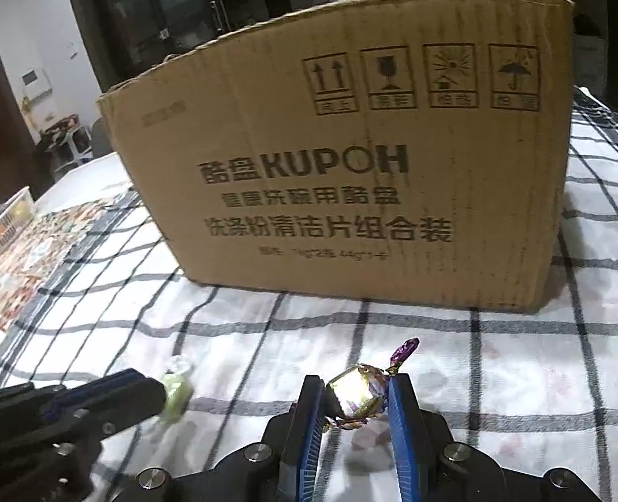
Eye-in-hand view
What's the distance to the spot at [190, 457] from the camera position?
From where the picture was taken, the spot at [190, 457] is about 0.153 m away.
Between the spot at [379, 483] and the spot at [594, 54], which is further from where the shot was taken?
Of the spot at [594, 54] and the spot at [379, 483], the one sitting further away is the spot at [594, 54].
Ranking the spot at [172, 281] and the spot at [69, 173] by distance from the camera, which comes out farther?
Measured from the camera, the farther of the spot at [172, 281] and the spot at [69, 173] is the spot at [69, 173].
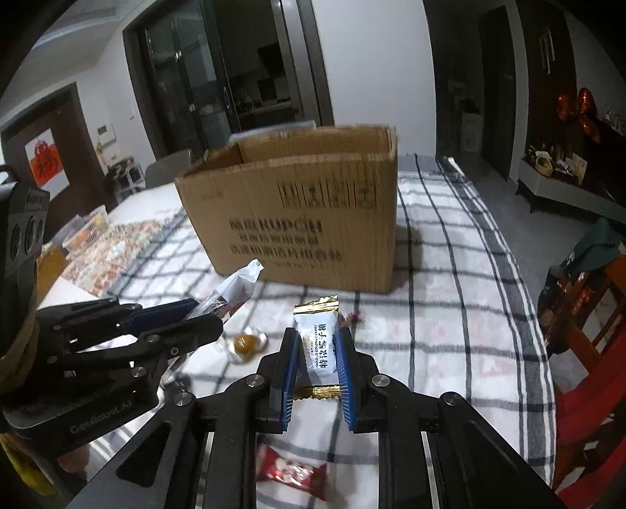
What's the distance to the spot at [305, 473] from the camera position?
From where the picture was taken, the spot at [305, 473] is about 0.127 m away.
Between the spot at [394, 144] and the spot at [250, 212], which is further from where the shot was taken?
Of the spot at [250, 212] and the spot at [394, 144], the one sitting further away is the spot at [250, 212].
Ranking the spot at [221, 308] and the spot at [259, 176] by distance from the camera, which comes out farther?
Measured from the camera, the farther of the spot at [221, 308] and the spot at [259, 176] is the spot at [259, 176].
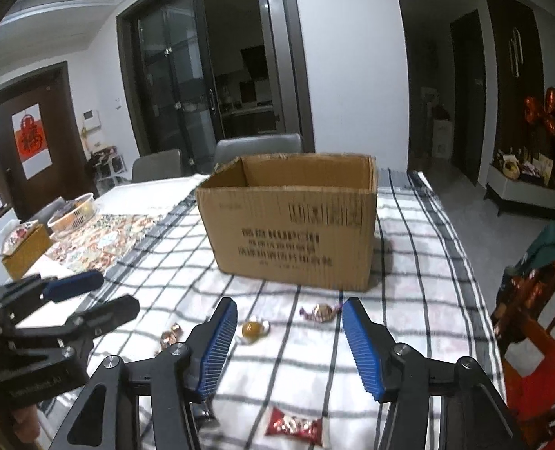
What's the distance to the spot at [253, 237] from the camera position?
From where the picture was taken, the spot at [253, 237] is about 0.317 m away.
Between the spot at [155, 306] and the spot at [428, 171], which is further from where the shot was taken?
Of the spot at [428, 171] and the spot at [155, 306], the one sitting further away is the spot at [428, 171].
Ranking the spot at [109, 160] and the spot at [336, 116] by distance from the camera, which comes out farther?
Measured from the camera, the farther of the spot at [109, 160] and the spot at [336, 116] is the spot at [109, 160].
